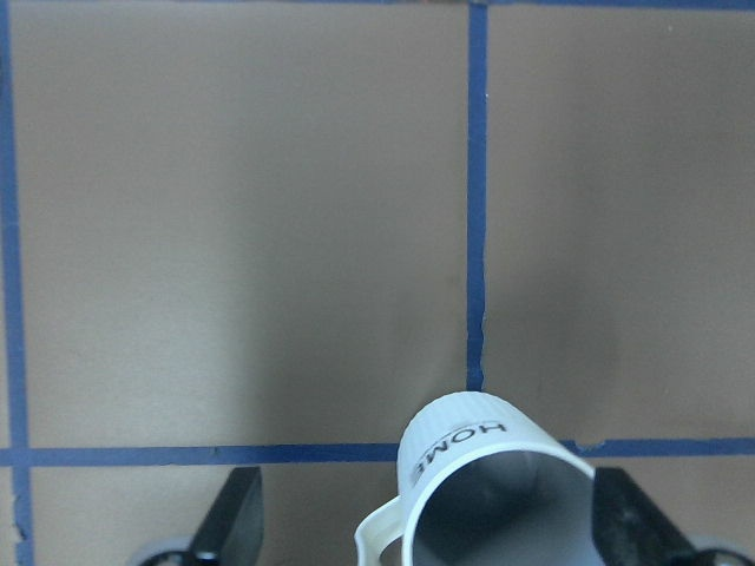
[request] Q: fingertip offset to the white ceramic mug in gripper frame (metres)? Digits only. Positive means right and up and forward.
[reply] +0.046, -0.067, +0.122
